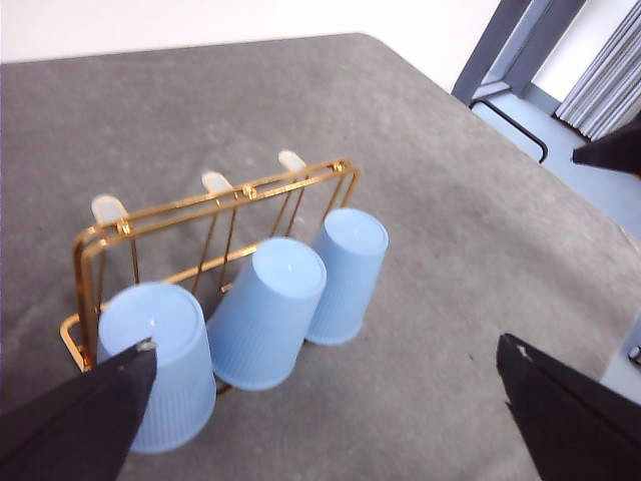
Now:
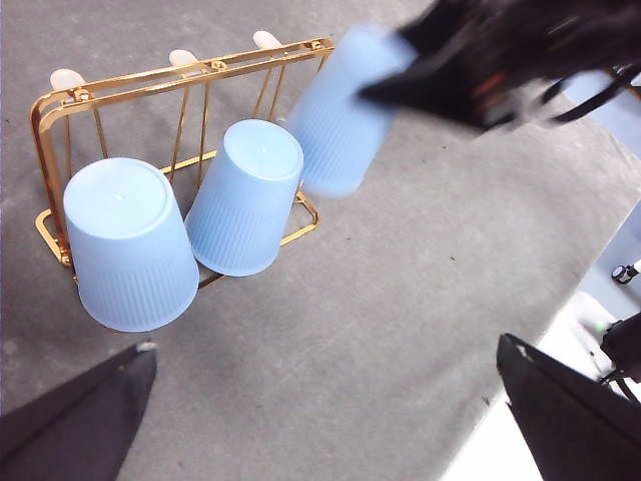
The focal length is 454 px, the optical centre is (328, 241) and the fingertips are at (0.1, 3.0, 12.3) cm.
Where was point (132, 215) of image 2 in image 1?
[164, 342]
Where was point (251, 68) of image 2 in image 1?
[280, 193]
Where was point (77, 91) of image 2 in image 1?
[120, 224]
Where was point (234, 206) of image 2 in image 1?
[259, 322]
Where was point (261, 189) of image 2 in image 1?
[286, 306]
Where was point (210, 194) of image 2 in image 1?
[236, 309]
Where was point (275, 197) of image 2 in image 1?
[298, 312]
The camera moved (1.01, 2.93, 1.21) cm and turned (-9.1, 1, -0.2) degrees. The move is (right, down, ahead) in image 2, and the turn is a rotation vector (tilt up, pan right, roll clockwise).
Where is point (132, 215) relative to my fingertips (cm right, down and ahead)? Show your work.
Same point in image 1: (164, 342)
Lens distortion: small
Corrected for the turn = (164, 342) rotated by (9.1, -1, 0.2) degrees = (158, 268)
Disparity in y = 268 - 215 = 53 px
Pixels from centre = 268 - 241 = 27 px
Depth = (focal length * move down - pixels from centre * move ahead) / disparity = (454 * 2.93 - 27 * 1.21) / 53 = (1330.22 - 32.67) / 53 = 1297.55 / 53 = 24.5 cm
Right of the camera = (x - centre x) * depth / focal length = (132 - 328) * 24.5 / 454 = -10.6 cm
Down from the camera = (y - centre y) * depth / focal length = (215 - 241) * 24.5 / 454 = -1.4 cm
From the fingertips = (right, down, depth) - fingertips = (-10.6, -1.4, 24.5) - (0.1, 3.0, 12.3) = (-10.7, -4.4, 12.2) cm
Between the fingers? no
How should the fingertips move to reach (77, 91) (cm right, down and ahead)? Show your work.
Same point in image 1: (120, 224)
Lens distortion: small
Corrected for the turn = (120, 224) rotated by (9.1, -1, 0.2) degrees = (106, 150)
Disparity in y = 150 - 91 = 59 px
Pixels from centre = 150 - 241 = -91 px
Depth = (focal length * move down - pixels from centre * move ahead) / disparity = (454 * 2.93 - (-91) * 1.21) / 59 = (1330.22 - (-110.11)) / 59 = 1440.33 / 59 = 24.4 cm
Right of the camera = (x - centre x) * depth / focal length = (77 - 328) * 24.4 / 454 = -13.5 cm
Down from the camera = (y - centre y) * depth / focal length = (91 - 241) * 24.4 / 454 = -8.1 cm
From the fingertips = (right, down, depth) - fingertips = (-13.5, -8.1, 24.4) - (0.1, 3.0, 12.3) = (-13.6, -11.1, 12.1) cm
Between the fingers? no
